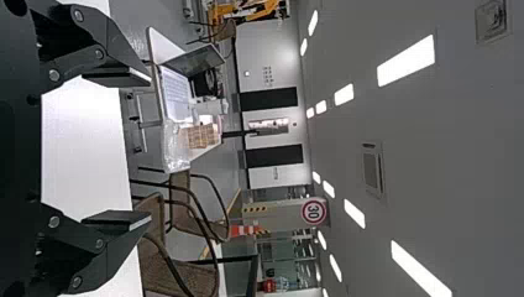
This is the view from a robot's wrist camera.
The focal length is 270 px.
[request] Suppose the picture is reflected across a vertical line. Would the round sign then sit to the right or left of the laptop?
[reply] left
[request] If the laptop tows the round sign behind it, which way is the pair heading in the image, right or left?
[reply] left
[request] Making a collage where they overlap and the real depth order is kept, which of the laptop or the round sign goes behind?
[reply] the round sign
